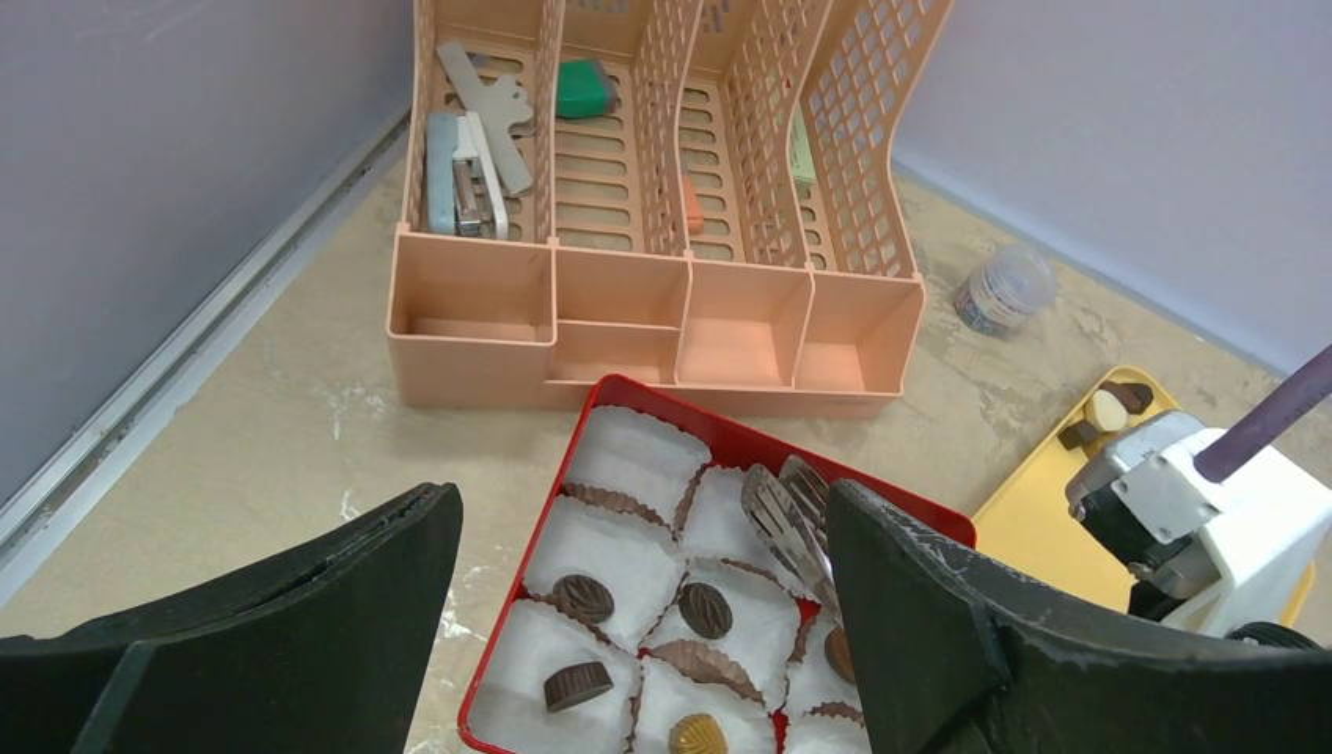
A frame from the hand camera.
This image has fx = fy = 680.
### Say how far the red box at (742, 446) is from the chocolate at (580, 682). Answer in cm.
About 15.9 centimetres.

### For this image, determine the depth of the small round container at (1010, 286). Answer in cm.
The camera is 52.9 centimetres from the small round container at (1010, 286).

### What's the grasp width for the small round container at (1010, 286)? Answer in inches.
About 2.1 inches across.

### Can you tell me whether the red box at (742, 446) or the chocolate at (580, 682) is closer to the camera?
The chocolate, it seems.

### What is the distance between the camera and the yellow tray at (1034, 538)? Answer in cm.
About 48.7 centimetres from the camera.

